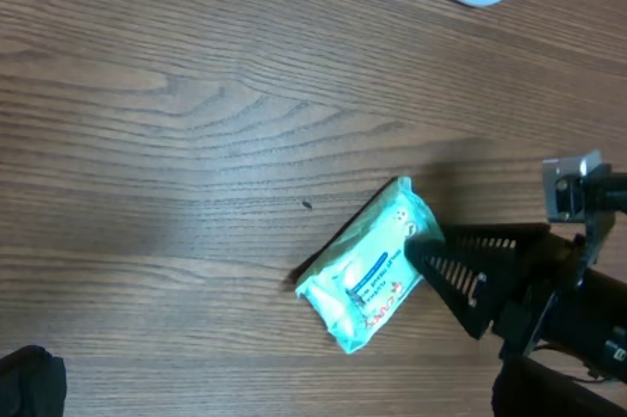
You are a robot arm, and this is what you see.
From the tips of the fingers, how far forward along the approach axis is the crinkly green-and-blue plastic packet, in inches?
8.2
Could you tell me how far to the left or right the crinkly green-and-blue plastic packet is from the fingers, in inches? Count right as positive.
+2.5
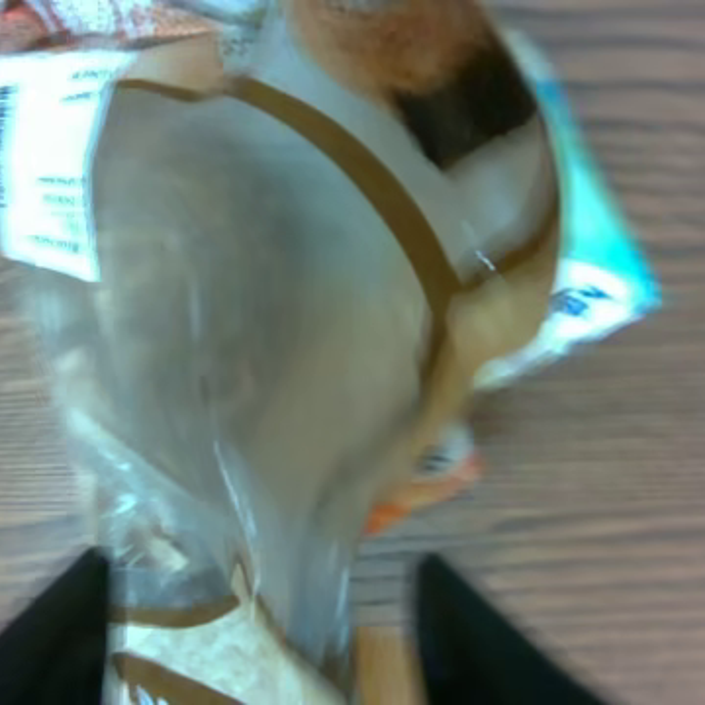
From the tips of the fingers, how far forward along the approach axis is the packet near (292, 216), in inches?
3.6
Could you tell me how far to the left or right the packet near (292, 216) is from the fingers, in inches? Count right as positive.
+0.1
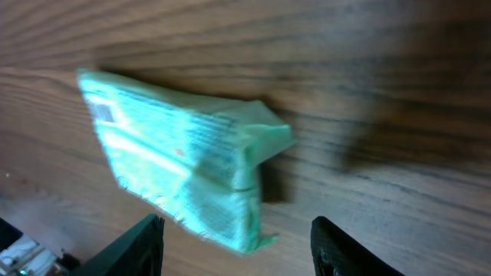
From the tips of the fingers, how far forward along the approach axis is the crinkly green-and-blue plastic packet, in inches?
0.7
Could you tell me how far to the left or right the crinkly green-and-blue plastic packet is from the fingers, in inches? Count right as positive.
-0.9
